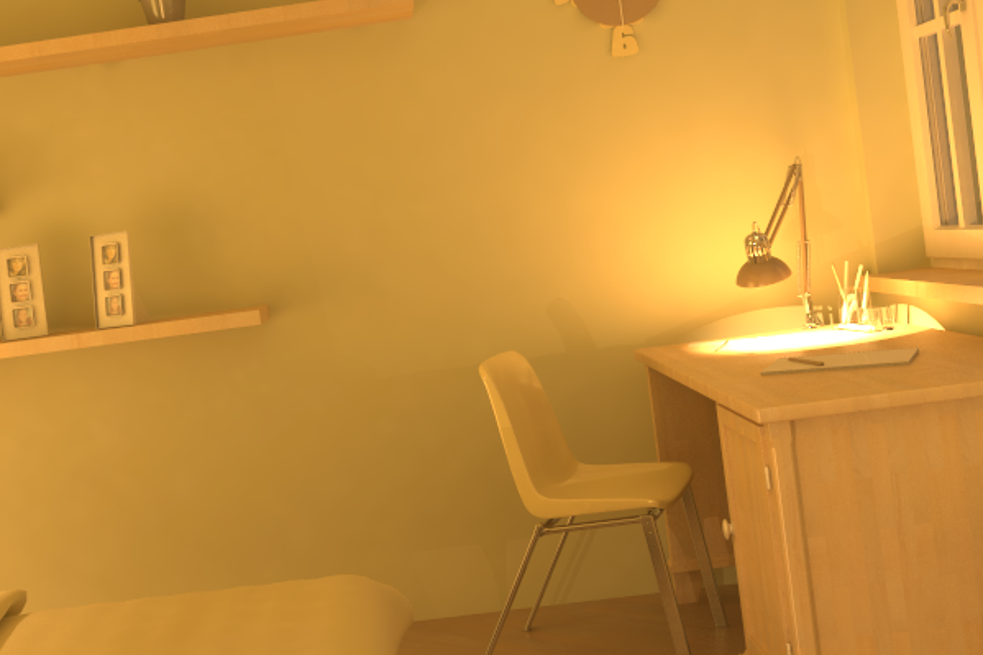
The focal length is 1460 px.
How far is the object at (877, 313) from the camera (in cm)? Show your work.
Endpoints: (834, 325), (895, 326)
Physical span ~ 16.0 cm
Span in pixels = sqrt((895 - 834)**2 + (326 - 325)**2) = 61 px
Distance from the camera = focal length * physical span / span in pixels = 1460 * 16.0 / 61 = 383.0 cm
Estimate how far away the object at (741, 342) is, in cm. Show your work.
Endpoints: (692, 349), (805, 340)
Physical span ~ 30.1 cm
Span in pixels = sqrt((805 - 692)**2 + (349 - 340)**2) = 113 px
Distance from the camera = focal length * physical span / span in pixels = 1460 * 30.1 / 113 = 388.9 cm
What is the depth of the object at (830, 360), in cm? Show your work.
Endpoints: (769, 365), (917, 355)
Physical span ~ 32.4 cm
Span in pixels = sqrt((917 - 769)**2 + (365 - 355)**2) = 148 px
Distance from the camera = focal length * physical span / span in pixels = 1460 * 32.4 / 148 = 319.6 cm
